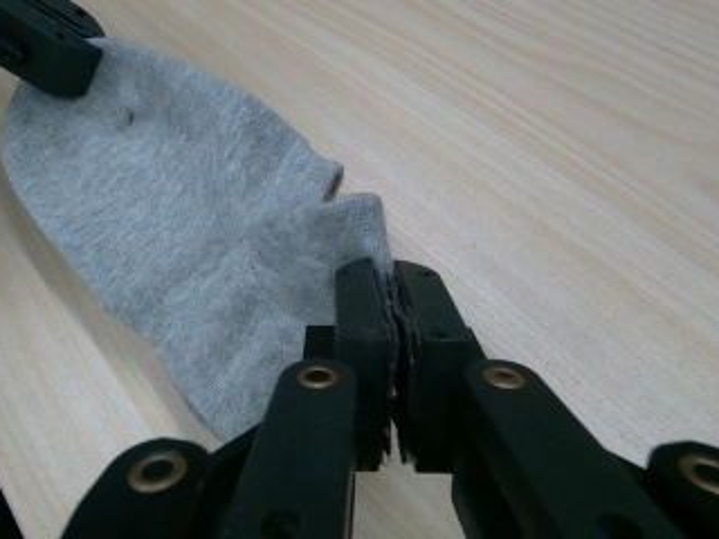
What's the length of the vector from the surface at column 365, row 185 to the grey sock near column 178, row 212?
71 millimetres
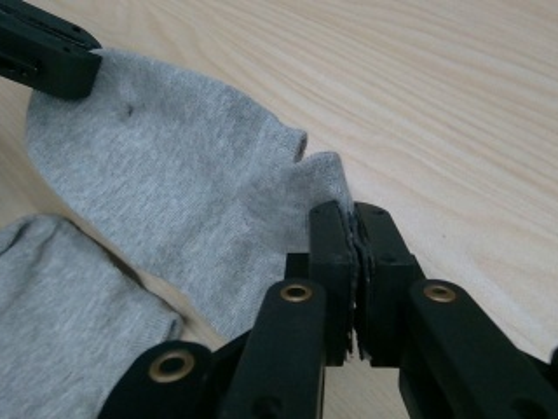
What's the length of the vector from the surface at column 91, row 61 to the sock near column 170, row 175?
52 millimetres
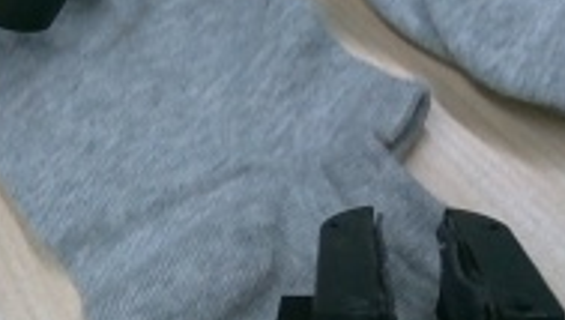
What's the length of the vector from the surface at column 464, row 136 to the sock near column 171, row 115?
65 millimetres
